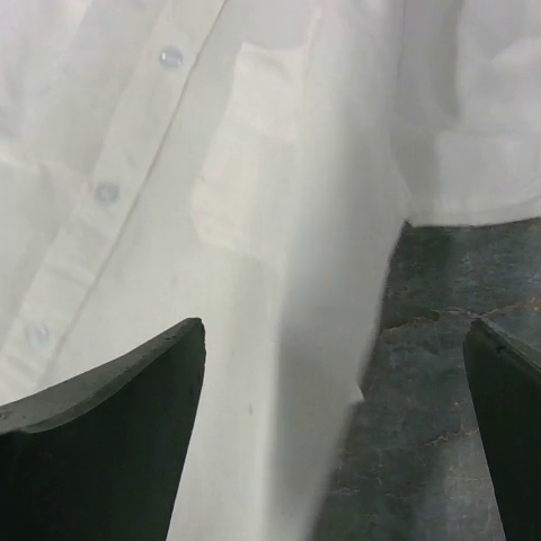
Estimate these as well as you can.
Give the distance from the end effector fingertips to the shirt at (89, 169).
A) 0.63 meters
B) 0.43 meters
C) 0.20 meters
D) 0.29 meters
C)
